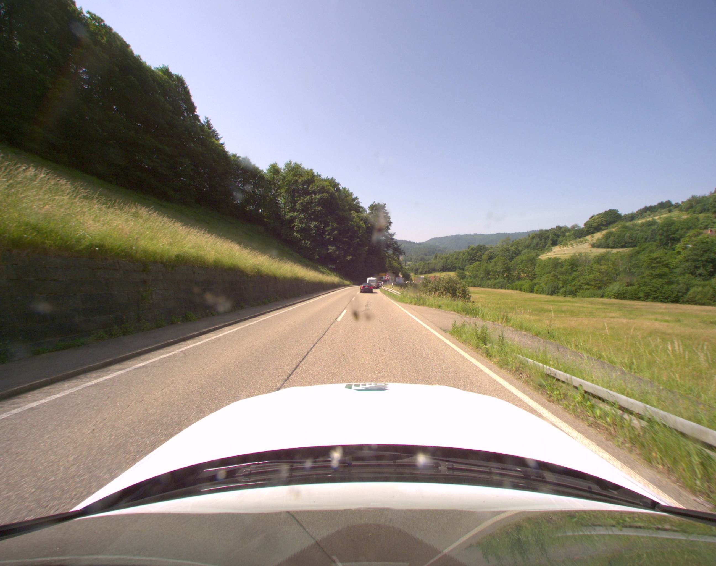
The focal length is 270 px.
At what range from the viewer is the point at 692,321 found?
45473mm

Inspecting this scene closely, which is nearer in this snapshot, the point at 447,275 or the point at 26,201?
the point at 26,201

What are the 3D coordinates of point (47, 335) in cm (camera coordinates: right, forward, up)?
(-635, 540, -107)

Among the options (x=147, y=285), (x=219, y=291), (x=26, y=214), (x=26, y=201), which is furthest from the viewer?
(x=219, y=291)

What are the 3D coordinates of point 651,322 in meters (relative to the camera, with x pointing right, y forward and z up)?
(46.14, 42.84, -6.50)

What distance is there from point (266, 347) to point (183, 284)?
571cm

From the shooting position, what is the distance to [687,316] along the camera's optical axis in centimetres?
5064

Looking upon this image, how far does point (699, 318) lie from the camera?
48.5m

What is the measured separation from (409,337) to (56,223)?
8.92m

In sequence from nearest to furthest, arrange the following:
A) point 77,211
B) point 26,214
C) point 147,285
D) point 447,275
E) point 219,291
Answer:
point 26,214, point 77,211, point 147,285, point 219,291, point 447,275

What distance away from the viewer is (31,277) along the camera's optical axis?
5.33m

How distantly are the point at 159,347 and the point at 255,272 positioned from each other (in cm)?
1032

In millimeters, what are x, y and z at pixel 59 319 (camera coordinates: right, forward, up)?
(-6441, 5687, -791)

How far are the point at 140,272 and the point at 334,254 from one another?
203 ft

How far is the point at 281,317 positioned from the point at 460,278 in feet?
65.7

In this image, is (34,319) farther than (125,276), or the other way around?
(125,276)

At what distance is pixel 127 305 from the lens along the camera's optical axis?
7332 millimetres

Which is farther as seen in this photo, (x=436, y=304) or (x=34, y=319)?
(x=436, y=304)

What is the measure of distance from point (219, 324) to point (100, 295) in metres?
3.20

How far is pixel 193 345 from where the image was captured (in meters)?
6.42

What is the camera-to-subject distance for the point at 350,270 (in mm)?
73348

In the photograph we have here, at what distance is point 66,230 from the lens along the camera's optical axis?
246 inches

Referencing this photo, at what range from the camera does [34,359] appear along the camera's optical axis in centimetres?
490
